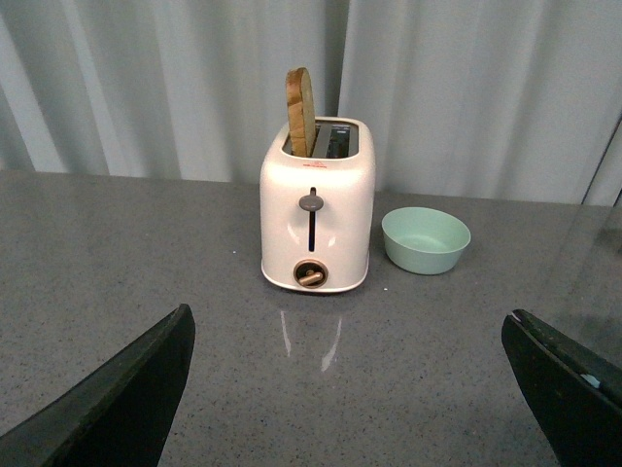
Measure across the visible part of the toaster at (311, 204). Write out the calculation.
Physical span ≈ 12.1 cm
Edge pixels: (260, 204), (372, 204)
Apparent span = 372 - 260 = 112 px
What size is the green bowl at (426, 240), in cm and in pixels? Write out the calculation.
Physical span ≈ 11.4 cm
Edge pixels: (385, 240), (469, 240)
Apparent span = 469 - 385 = 84 px
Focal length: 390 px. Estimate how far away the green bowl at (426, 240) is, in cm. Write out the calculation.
Depth = focal length * physical span / apparent span = 390 * 11.4 / 84 = 52.9 cm
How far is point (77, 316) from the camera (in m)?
0.440
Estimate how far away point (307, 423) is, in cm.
33.2
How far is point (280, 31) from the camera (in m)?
0.590
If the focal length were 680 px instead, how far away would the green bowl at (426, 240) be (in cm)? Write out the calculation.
Depth = focal length * physical span / apparent span = 680 * 11.4 / 84 = 92.3 cm
